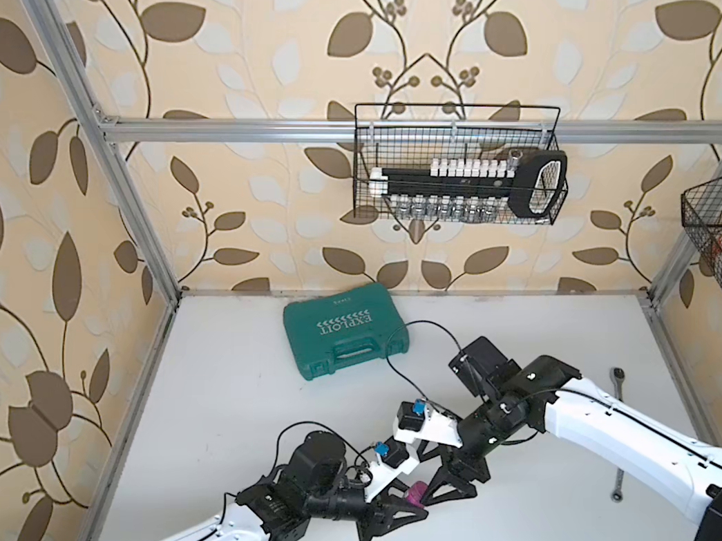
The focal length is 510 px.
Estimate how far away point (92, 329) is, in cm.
95.0
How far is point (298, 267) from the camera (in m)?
1.22
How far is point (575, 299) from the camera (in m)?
1.23
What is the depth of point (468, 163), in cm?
82.7
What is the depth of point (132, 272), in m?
1.12
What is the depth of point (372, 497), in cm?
69.2
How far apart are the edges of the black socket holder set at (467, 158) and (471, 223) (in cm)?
11.5
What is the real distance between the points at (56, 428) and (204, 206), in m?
0.53
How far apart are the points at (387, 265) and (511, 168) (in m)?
0.44
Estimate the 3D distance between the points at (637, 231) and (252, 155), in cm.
83.7
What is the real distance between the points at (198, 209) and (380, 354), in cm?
50.1
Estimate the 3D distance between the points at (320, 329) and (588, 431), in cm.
67.1
